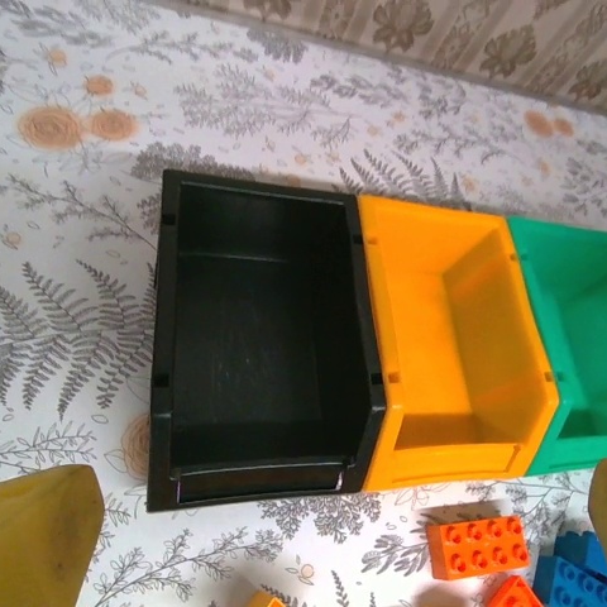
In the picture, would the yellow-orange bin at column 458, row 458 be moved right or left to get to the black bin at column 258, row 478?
left
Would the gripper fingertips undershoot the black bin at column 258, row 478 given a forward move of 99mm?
yes
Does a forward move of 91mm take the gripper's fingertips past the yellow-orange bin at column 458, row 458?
no
